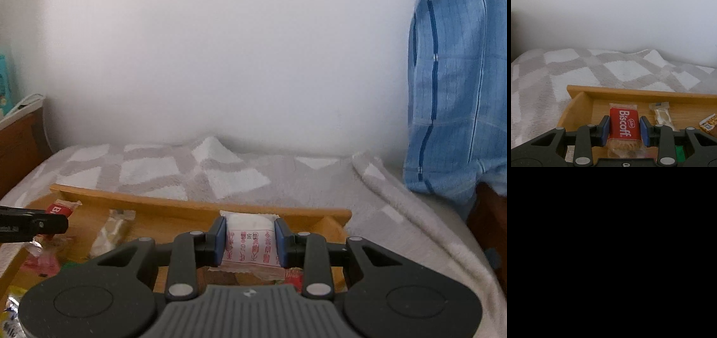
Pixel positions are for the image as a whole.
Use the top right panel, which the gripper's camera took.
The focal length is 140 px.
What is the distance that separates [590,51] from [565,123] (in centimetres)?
27.9

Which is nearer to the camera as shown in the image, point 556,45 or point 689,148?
point 689,148

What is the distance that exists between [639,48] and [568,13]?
0.235 m

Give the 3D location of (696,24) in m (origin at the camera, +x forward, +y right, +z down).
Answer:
(0.359, 0.246, -0.180)

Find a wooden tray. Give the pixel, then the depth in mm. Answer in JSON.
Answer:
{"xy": [654, 95], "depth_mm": 222}

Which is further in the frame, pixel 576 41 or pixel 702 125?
pixel 576 41

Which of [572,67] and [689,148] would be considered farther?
[572,67]

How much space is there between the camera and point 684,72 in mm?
360

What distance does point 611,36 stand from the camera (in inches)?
16.14

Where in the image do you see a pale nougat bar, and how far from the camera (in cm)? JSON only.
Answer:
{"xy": [662, 115], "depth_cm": 19.6}

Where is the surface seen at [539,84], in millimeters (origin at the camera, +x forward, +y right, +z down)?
(259, -148, 1)

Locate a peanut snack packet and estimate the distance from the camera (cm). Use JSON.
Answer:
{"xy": [711, 123], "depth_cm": 19.4}

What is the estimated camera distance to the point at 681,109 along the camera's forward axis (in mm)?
223

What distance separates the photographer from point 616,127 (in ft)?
0.472

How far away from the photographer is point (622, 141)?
133mm

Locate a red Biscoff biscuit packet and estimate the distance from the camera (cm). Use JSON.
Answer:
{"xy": [624, 127], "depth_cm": 14.4}

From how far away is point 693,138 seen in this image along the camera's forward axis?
7.4 cm

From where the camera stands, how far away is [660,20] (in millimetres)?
367

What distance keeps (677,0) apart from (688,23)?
0.082 metres

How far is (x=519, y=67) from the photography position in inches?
12.56

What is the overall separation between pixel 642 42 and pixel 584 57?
17.8 centimetres
